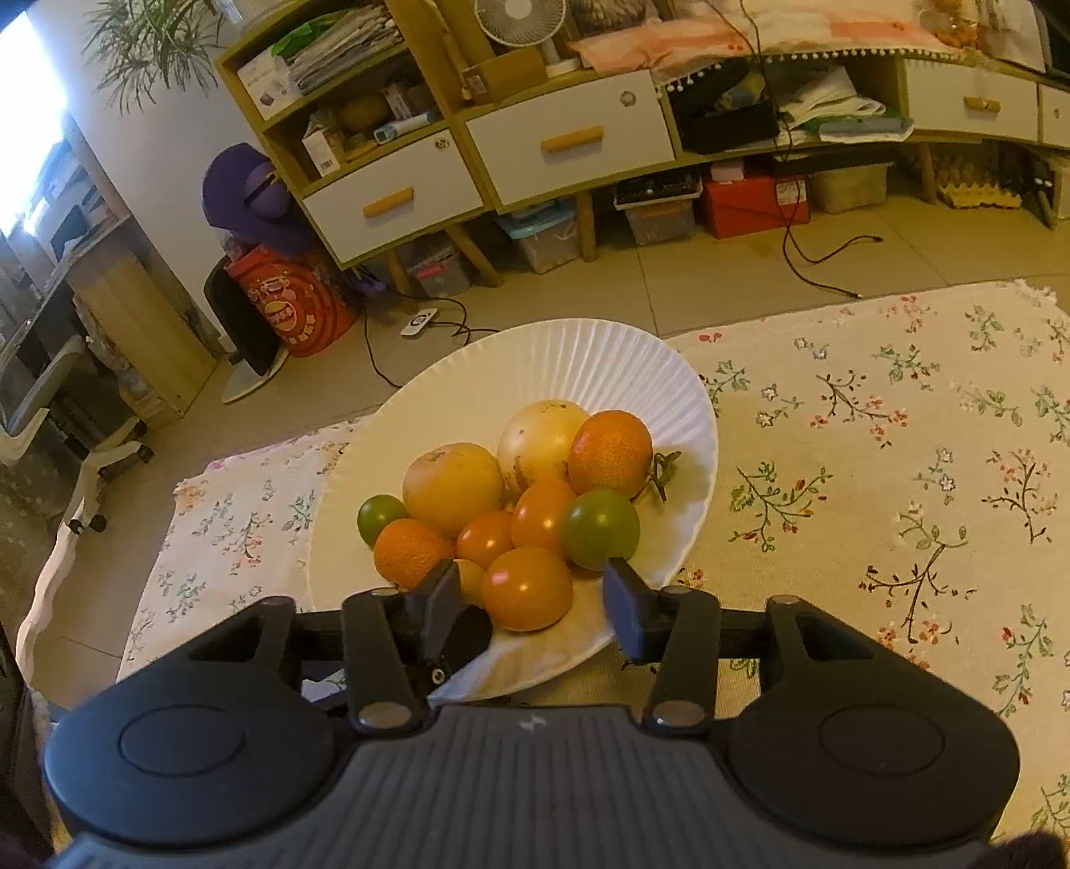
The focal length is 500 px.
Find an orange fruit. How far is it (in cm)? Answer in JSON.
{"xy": [610, 454], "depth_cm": 18.5}
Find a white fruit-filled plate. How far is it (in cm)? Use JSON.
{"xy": [592, 363], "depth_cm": 25.9}
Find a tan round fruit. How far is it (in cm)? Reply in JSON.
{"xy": [455, 484], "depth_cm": 22.5}
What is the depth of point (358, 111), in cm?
85.7
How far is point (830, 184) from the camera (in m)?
0.800
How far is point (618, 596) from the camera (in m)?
0.113
